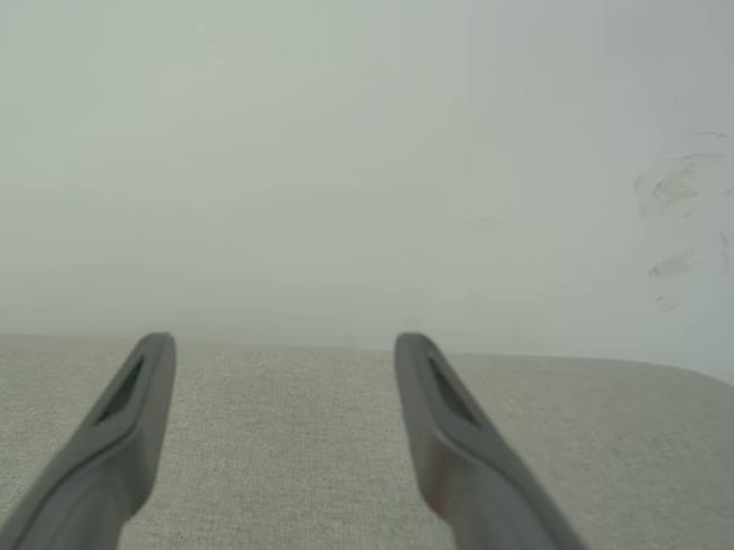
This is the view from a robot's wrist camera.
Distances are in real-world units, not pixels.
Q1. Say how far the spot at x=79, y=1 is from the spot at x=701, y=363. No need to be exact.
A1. 812 mm

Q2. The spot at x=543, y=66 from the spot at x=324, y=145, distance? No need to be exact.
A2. 227 mm

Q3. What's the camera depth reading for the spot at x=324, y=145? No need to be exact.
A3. 613 mm

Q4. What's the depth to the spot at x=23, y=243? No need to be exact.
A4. 639 mm

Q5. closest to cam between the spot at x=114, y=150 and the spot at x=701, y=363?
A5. the spot at x=114, y=150

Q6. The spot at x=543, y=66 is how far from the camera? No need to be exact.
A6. 596 mm

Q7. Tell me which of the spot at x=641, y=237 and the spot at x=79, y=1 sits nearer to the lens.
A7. the spot at x=79, y=1

